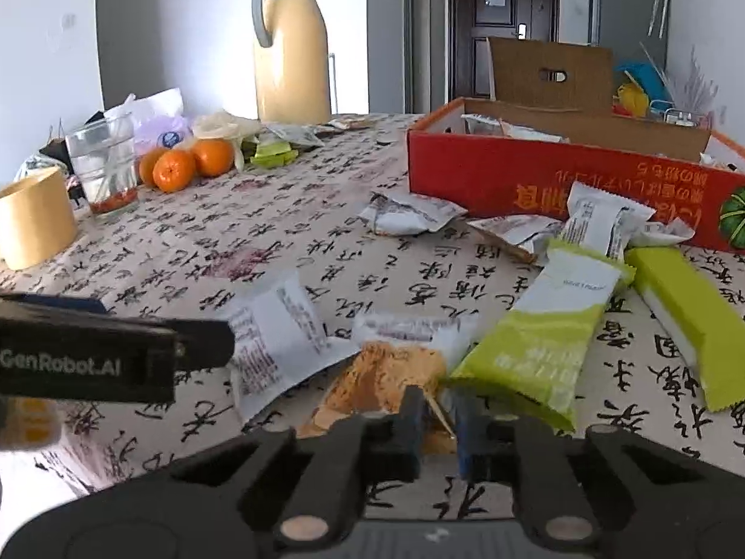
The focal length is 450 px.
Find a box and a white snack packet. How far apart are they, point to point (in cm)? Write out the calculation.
Box: pixel (735, 204), depth ≈ 30.1 cm
White snack packet: pixel (395, 212), depth ≈ 32.9 cm
Offset in the image plane ≈ 26.9 cm
Depth offset = 32.9 − 30.1 = 2.8 cm
Straight-line distance = √(offset in the image plane² + depth offset²) = √(26.9² + 2.8²) = 27.0 cm
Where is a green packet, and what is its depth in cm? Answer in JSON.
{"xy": [526, 362], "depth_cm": 17.9}
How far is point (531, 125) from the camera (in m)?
0.524
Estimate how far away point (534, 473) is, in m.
0.072
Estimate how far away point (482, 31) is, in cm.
427.5
